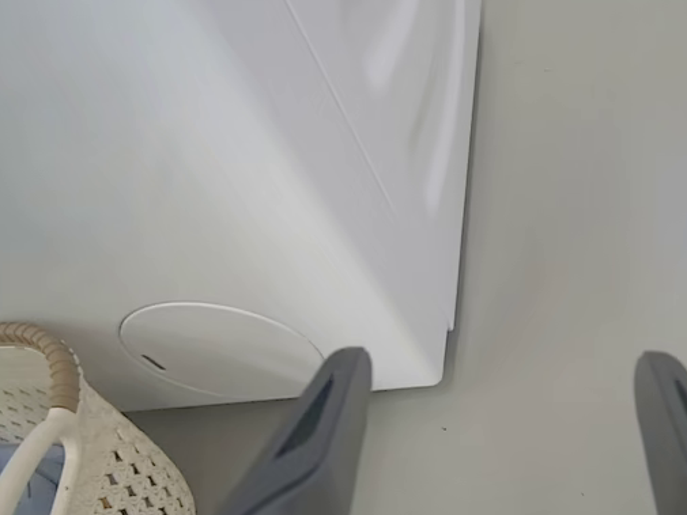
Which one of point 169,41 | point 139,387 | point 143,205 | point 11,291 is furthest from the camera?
point 139,387

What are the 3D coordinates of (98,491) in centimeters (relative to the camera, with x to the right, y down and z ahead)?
(-10.3, 10.0, 31.7)

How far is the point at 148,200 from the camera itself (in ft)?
0.91

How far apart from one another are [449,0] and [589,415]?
299 mm

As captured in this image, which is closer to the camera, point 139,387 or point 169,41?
point 169,41

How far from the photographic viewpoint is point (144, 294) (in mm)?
332

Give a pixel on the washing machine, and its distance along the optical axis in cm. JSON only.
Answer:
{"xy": [154, 84], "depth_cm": 23.1}

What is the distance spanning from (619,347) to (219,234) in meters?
0.22

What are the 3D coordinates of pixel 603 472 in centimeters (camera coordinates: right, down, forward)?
(12.7, 10.7, 32.1)

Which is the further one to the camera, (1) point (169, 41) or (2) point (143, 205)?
(2) point (143, 205)

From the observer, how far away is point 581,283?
0.39 m

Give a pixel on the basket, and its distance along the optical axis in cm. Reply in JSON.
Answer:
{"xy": [129, 504], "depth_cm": 33.8}

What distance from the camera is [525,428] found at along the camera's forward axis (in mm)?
353

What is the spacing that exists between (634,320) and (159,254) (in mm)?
247

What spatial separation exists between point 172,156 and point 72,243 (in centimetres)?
8.1

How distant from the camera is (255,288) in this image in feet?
1.03

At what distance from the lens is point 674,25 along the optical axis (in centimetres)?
49.8

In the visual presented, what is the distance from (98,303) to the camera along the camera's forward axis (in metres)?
0.35

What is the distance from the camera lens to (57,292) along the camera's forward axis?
0.34 metres
